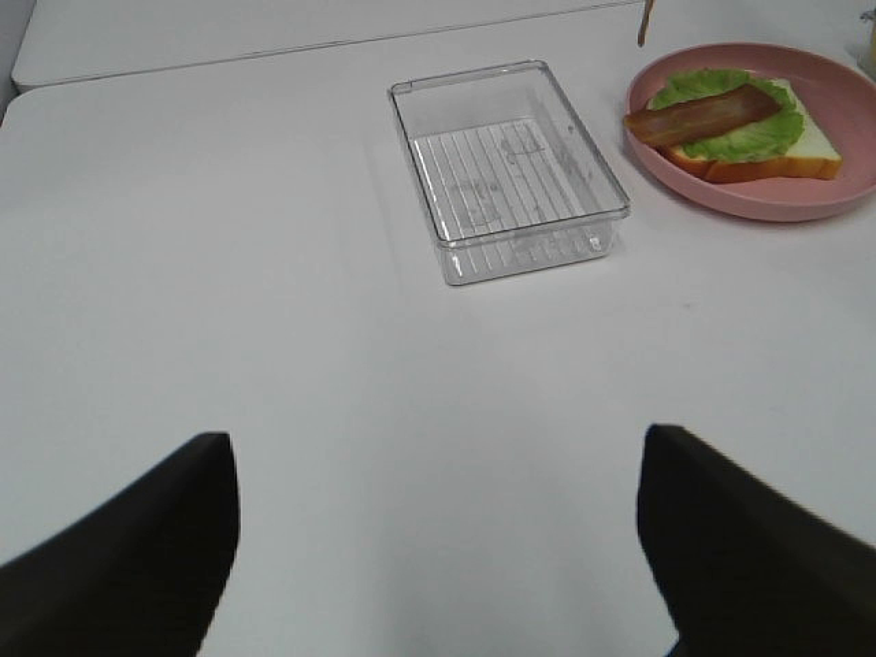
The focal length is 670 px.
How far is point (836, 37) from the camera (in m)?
0.663
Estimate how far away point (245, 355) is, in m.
0.438
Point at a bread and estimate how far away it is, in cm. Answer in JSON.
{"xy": [810, 158], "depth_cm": 51.2}
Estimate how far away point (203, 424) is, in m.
0.406
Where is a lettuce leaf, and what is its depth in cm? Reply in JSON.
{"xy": [761, 140], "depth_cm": 51.9}
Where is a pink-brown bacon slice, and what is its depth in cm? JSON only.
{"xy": [676, 123], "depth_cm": 52.6}
